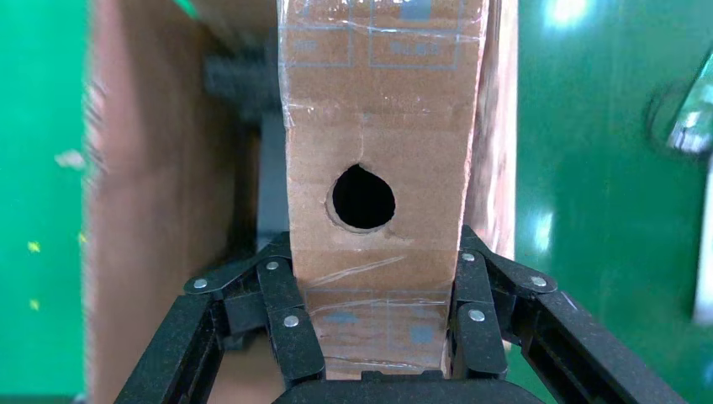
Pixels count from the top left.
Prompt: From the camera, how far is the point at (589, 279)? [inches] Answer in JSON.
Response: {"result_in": 18.9}

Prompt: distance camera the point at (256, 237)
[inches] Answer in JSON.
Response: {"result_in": 19.8}

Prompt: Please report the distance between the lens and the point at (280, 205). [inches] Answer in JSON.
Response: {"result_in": 19.7}

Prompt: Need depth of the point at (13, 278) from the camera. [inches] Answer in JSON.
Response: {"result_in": 18.1}

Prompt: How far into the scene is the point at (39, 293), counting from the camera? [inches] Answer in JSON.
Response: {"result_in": 18.2}

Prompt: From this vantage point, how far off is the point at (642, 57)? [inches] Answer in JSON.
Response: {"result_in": 17.4}

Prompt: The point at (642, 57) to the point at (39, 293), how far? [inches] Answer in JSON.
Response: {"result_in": 31.8}

